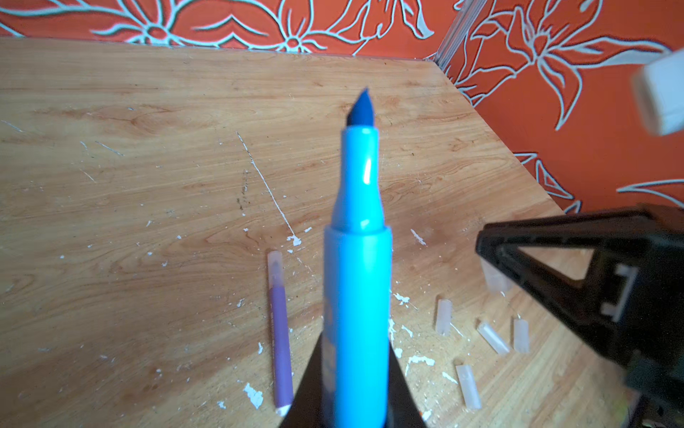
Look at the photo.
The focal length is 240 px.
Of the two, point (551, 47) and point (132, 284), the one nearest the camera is point (132, 284).
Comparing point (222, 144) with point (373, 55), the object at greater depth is point (373, 55).
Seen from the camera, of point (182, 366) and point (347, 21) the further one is point (347, 21).
